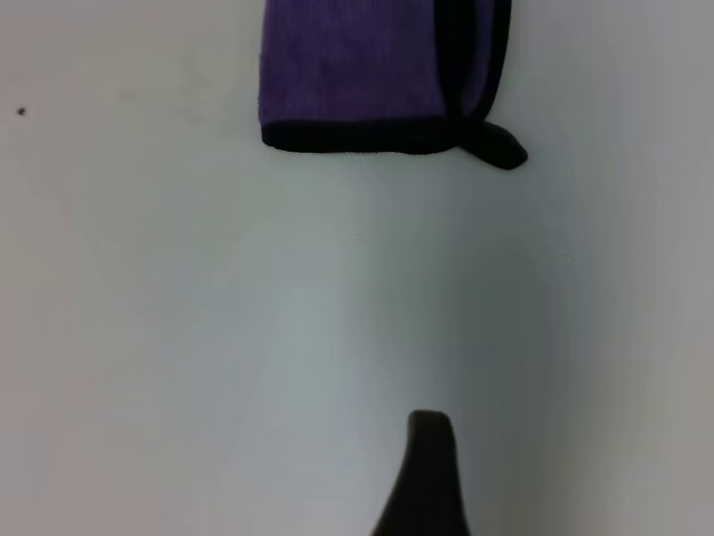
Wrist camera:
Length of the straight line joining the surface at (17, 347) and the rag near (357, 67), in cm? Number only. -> 21.9
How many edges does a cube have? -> A cube has 12 edges.
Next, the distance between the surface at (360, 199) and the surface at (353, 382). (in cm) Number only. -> 9.2
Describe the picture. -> A folded purple cloth with black edging lies on a pale, smooth surface, with a dark gripper finger poking in from the bottom edge.
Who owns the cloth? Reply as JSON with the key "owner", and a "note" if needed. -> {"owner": null, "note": "can't tell from the photo"}
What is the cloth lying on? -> A pale, smooth surface
